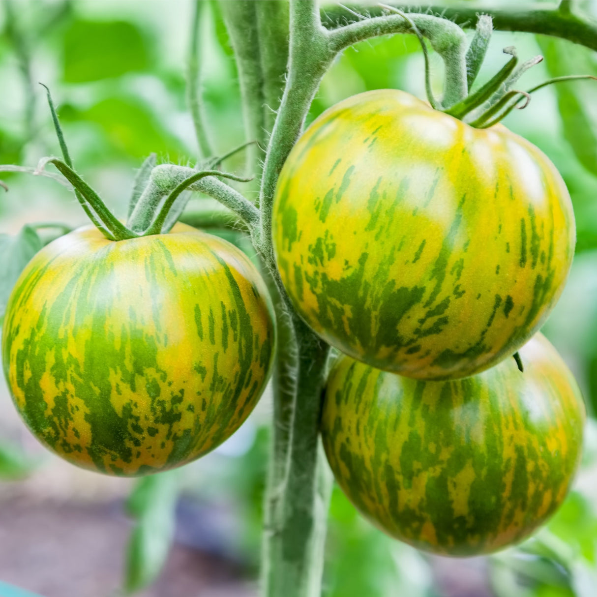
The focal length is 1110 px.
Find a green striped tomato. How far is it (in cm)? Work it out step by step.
Location: (421, 235)
Opposite edges: (282, 170), (554, 300)
Apparent span = √((554 − 282)² + (300 − 170)²) = 301 px
Real span ≈ 5.4 cm
Depth = focal length × real span / apparent span = 1110 × 5.4 / 301 = 19.9 cm
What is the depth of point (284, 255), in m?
0.21
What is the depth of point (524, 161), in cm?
19.9
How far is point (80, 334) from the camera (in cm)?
21.6
